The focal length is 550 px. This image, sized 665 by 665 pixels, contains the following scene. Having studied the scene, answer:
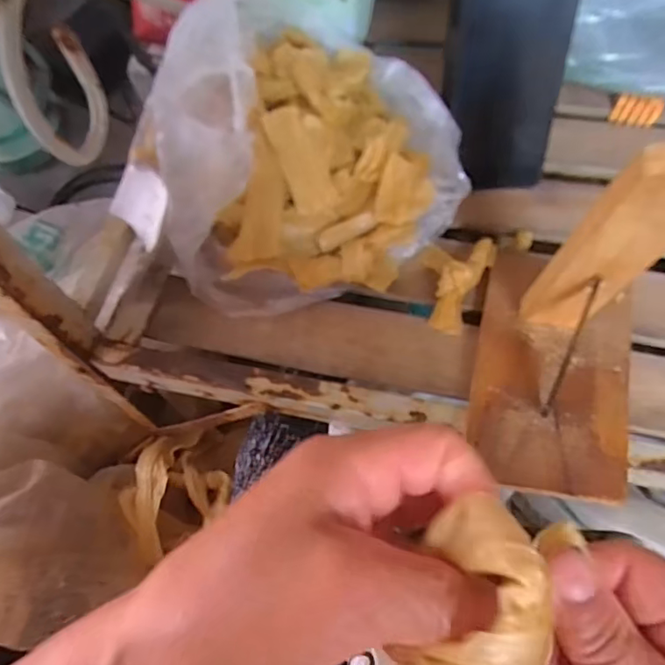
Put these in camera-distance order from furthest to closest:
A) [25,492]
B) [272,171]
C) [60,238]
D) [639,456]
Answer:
[60,238] → [25,492] → [272,171] → [639,456]

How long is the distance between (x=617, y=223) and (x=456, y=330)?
149 mm

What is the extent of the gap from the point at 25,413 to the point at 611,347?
21.23 inches

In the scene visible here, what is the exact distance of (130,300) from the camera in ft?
1.427

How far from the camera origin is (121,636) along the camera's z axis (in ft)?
0.489

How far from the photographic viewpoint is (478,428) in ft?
1.195

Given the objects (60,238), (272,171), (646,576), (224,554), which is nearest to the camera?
(224,554)

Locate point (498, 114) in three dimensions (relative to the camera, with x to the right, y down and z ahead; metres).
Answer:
(0.124, -0.163, 0.423)

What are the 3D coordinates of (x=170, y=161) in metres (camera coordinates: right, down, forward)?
(-0.116, -0.122, 0.398)

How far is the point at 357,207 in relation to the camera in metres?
0.432

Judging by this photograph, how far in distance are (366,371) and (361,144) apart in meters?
0.176

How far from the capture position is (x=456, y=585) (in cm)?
15.8

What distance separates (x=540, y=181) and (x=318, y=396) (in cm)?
25.4

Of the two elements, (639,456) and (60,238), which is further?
(60,238)

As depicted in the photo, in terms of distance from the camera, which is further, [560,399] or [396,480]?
[560,399]

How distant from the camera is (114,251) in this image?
1.462 ft

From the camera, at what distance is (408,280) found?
1.424 ft

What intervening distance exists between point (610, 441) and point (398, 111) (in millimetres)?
305

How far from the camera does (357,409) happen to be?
388 millimetres

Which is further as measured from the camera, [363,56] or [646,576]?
[363,56]

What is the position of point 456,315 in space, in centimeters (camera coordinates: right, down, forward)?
(9.2, -1.2, 40.7)

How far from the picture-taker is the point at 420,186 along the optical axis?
0.428 meters

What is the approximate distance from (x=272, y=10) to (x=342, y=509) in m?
0.494
